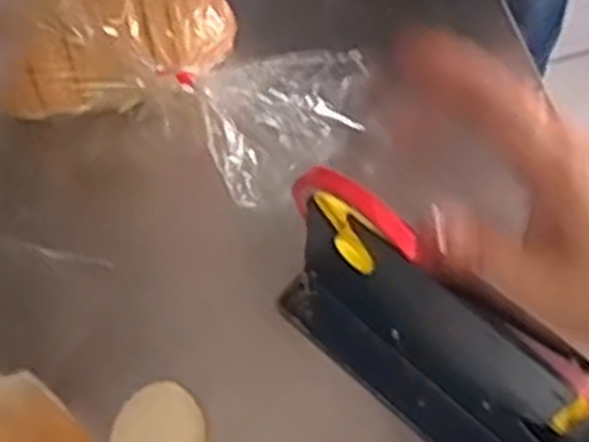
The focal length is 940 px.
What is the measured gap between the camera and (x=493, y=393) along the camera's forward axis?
1.781ft

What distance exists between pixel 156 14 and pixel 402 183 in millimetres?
212

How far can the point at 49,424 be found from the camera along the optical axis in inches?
19.92

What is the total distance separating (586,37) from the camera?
1503 mm

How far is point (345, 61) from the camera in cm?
58.0

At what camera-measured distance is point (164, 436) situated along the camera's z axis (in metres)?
0.540

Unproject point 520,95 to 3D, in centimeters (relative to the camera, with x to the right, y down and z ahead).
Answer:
(8.5, -4.7, 35.3)

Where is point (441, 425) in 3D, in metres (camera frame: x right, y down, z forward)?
(0.087, 0.121, 0.549)

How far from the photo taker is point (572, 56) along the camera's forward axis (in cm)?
147.1

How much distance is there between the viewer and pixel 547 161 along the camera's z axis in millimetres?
344

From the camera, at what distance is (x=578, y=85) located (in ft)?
4.623

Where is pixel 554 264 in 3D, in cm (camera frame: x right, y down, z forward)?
(9.3, 1.6, 33.5)

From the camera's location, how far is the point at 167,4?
0.591m
